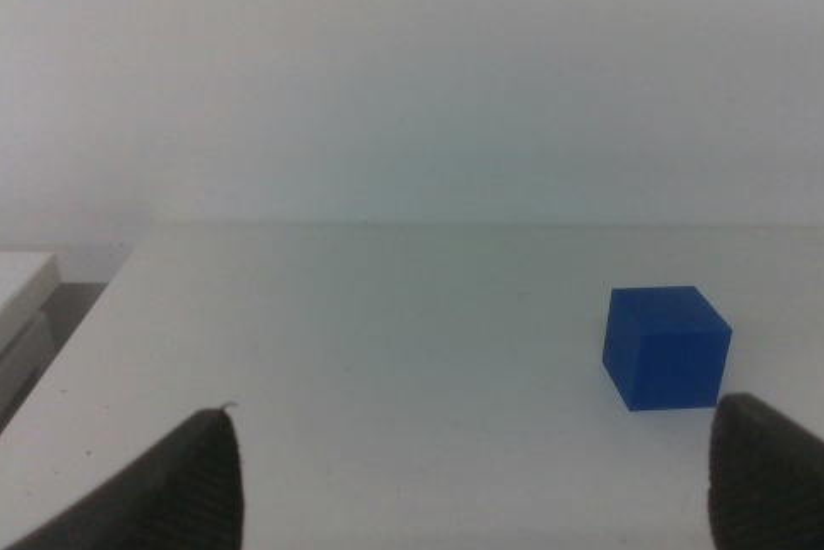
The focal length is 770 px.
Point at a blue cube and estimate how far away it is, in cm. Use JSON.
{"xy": [666, 349], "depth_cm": 41.3}
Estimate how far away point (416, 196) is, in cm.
63.5
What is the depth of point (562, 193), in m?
0.641
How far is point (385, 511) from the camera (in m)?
0.360
